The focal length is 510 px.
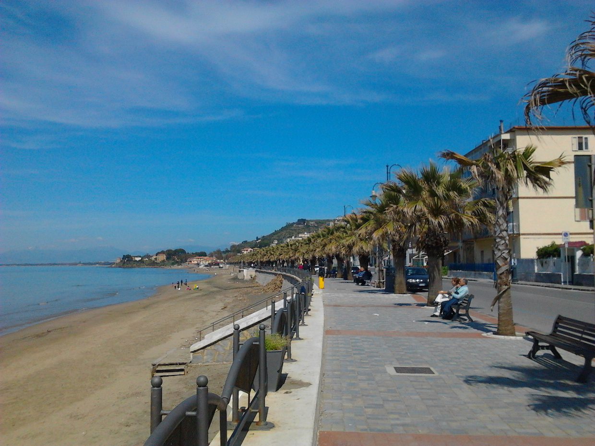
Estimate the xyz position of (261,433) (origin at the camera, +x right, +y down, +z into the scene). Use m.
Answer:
(-0.33, 1.93, 4.65)

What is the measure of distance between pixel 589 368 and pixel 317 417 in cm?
413

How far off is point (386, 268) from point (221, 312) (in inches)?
436

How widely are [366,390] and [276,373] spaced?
1.42m

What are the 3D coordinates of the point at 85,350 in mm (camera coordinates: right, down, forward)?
(-8443, 5097, 20188)

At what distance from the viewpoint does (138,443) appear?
832 centimetres

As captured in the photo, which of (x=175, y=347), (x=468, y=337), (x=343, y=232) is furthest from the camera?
(x=343, y=232)

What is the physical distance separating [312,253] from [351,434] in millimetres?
55528

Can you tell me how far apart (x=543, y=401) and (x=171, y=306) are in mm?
37884

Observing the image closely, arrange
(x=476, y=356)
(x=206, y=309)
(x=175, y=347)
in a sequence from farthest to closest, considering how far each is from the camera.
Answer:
(x=206, y=309), (x=175, y=347), (x=476, y=356)

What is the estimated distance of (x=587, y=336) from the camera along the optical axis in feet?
27.2

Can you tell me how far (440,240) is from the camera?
714 inches

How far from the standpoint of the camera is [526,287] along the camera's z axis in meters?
33.8

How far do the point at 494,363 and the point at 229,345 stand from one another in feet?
25.8

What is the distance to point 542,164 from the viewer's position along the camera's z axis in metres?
10.9

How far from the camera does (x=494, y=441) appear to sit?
496 centimetres

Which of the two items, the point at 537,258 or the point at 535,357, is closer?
the point at 535,357

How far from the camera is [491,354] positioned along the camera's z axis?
937 centimetres

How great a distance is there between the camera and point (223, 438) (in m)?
3.79

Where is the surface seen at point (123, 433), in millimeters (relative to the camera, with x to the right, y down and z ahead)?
(-3080, 3726, 8969)

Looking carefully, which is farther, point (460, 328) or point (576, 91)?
point (460, 328)

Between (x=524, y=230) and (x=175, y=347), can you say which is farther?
(x=524, y=230)

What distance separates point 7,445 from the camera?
30.5 ft
